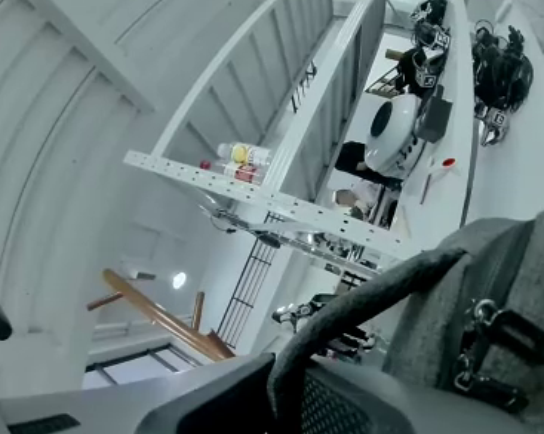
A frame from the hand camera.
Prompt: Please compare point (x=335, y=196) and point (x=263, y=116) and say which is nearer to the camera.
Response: point (x=263, y=116)

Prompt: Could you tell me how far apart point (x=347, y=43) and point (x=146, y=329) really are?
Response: around 6.31 m

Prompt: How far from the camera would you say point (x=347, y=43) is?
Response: around 0.64 m

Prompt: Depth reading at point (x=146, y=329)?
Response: around 4.77 m

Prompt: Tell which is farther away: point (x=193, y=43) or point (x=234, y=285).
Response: point (x=234, y=285)

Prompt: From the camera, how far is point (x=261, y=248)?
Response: around 5.59 m

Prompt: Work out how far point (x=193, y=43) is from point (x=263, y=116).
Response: around 1.20 m

